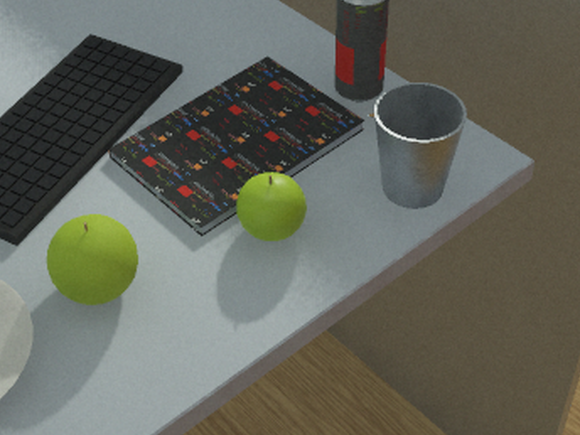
Seen from the camera, the book at (233, 142) lies at a depth of 110.4cm.
From where the picture was taken, the keyboard at (49, 139) is about 110.5cm away.
Between the keyboard at (49, 139) and pixel (100, 326), the distance is 24.6cm.
Along the camera's viewing axis, pixel (32, 231) is 103.7cm out.
Straight-line distance, pixel (314, 145) to the cup at (417, 161): 13.9cm.
